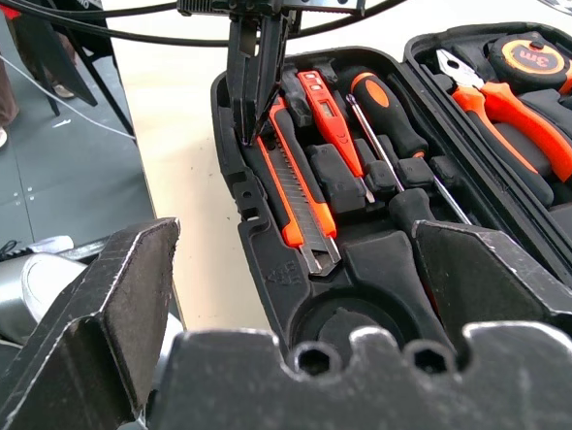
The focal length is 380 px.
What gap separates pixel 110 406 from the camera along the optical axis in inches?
2.51

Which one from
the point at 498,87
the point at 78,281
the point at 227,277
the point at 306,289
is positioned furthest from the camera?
the point at 498,87

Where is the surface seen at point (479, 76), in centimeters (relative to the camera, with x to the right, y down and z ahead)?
(14.3, -10.3, 28.9)

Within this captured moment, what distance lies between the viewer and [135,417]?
0.07 meters

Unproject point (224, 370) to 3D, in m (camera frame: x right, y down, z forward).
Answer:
(-0.008, 0.020, 0.048)

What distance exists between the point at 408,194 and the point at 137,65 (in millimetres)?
259

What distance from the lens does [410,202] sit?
0.700 feet

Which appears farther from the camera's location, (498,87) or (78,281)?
(498,87)

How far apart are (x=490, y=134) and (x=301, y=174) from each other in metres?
0.12

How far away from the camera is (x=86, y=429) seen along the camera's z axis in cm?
5.9

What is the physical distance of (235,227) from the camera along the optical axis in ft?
0.77

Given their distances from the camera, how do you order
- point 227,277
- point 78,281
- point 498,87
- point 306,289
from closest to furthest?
point 78,281 → point 306,289 → point 227,277 → point 498,87

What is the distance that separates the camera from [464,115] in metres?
0.25

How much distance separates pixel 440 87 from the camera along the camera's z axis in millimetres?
268

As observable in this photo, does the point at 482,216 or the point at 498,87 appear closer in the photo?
the point at 482,216

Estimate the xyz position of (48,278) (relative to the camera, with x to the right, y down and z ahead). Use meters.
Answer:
(-0.210, 0.056, 0.331)

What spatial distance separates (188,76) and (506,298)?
1.025ft

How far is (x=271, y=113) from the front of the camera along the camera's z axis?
262 mm

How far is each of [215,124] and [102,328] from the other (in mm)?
202

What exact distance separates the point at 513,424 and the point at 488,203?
7.80 inches

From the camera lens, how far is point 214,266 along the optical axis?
21.7cm

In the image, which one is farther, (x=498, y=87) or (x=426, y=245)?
(x=498, y=87)

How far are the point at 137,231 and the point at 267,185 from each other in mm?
151
